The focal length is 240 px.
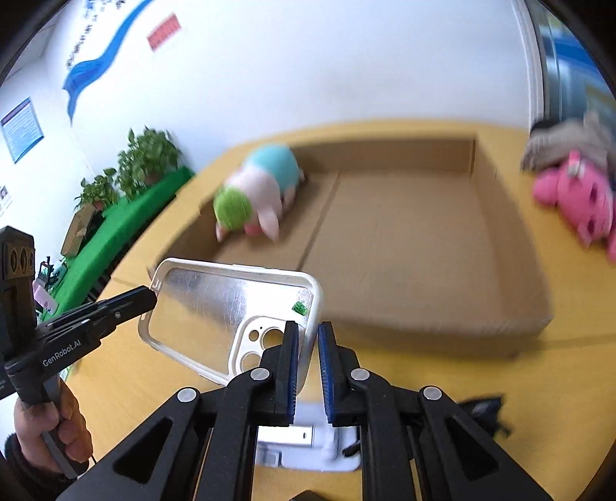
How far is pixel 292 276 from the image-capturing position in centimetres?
13.6

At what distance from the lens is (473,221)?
0.893 ft

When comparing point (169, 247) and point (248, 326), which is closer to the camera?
point (248, 326)

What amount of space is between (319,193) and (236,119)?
0.739 metres

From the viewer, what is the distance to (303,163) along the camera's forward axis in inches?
17.75

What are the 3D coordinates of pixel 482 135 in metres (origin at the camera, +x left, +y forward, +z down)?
(-0.525, 0.467, -0.387)

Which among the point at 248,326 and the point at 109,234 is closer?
the point at 248,326

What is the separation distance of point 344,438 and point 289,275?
0.462ft

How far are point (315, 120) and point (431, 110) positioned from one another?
44.0 centimetres

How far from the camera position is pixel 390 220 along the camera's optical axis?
12.64 inches

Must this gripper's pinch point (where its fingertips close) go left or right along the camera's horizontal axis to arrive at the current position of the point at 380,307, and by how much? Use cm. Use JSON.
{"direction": "right", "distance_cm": 7.8}

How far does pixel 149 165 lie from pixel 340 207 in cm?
109.6

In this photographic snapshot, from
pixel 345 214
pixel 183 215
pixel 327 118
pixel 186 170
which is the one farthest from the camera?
pixel 186 170

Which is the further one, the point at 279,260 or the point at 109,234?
the point at 109,234

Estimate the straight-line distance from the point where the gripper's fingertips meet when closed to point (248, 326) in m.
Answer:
0.033

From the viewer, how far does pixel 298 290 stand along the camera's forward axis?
0.136 m

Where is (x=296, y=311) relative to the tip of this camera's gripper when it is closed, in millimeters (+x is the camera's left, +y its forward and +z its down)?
(6, 1, -12)

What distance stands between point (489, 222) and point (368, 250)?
0.182 m

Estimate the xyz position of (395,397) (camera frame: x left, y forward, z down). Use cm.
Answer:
(-3.0, 6.6, 4.3)

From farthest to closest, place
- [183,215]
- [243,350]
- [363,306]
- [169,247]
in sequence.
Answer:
[183,215] → [169,247] → [363,306] → [243,350]

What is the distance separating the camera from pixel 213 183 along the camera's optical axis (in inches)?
26.88

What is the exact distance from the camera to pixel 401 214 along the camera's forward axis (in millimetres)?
323

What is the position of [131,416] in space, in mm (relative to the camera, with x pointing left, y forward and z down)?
(249, 218, 217)

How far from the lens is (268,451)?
0.160 meters

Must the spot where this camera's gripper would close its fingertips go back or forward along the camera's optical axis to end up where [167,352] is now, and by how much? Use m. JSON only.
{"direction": "forward", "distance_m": 0.023}

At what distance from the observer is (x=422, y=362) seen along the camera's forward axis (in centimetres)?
18.9

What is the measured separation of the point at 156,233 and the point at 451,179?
0.722 m
